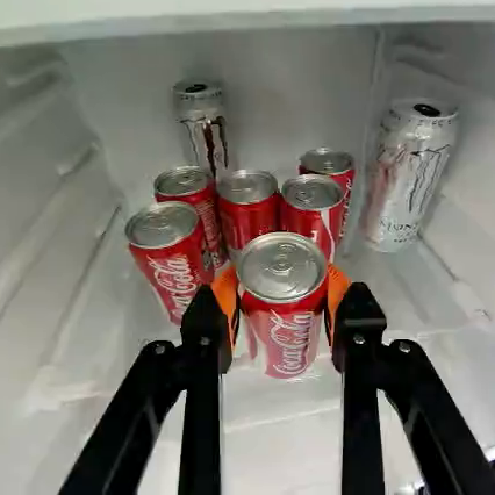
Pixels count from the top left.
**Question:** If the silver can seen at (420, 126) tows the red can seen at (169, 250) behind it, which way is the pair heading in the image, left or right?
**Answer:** right

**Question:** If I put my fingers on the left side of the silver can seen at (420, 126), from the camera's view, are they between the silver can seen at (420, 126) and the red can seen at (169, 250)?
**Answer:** yes

